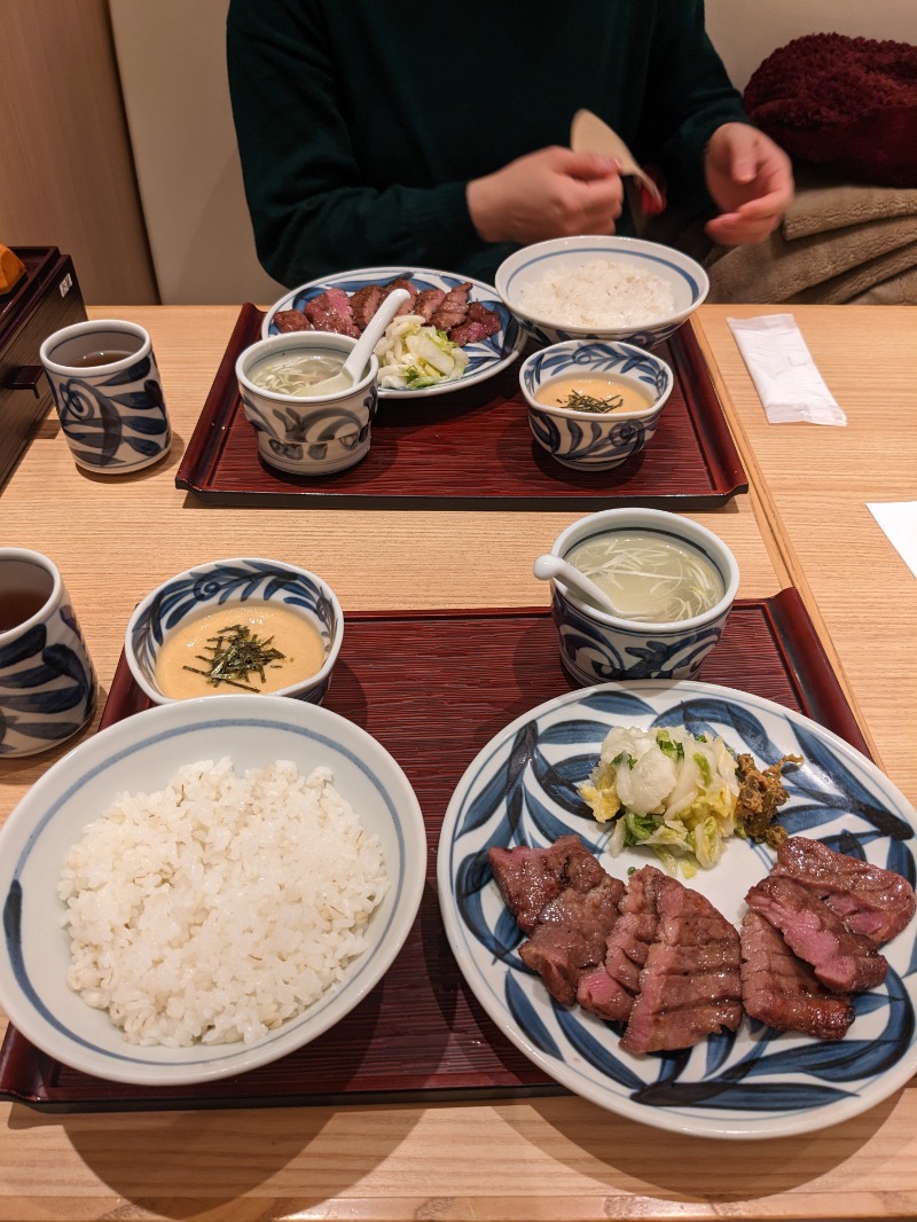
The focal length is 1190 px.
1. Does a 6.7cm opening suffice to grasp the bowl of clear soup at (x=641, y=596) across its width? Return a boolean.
false
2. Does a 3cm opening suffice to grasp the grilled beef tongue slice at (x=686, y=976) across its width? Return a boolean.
false
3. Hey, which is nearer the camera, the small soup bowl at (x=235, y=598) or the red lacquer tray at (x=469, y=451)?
small soup bowl
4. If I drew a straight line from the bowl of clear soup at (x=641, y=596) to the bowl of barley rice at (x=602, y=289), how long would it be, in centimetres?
34.1
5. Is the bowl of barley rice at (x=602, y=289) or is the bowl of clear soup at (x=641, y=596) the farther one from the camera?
bowl of barley rice
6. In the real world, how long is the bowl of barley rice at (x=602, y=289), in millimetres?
157
